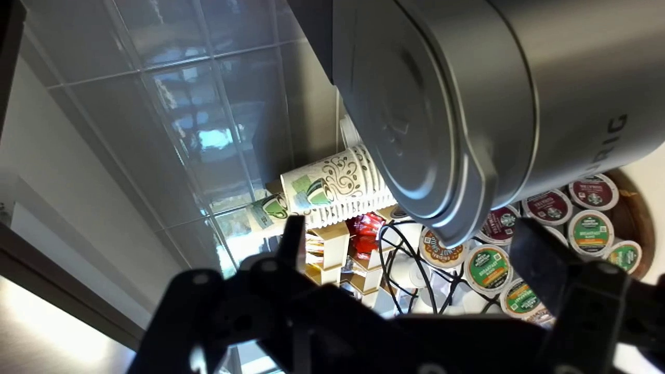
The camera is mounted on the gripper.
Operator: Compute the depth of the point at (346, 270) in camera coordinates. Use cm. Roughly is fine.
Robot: 109
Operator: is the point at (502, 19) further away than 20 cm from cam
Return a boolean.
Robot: False
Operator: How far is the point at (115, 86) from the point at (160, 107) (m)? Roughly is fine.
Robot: 0.07
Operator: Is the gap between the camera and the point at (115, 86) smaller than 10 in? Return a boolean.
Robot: False
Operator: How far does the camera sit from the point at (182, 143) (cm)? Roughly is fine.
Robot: 71
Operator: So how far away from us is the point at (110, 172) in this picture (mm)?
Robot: 705
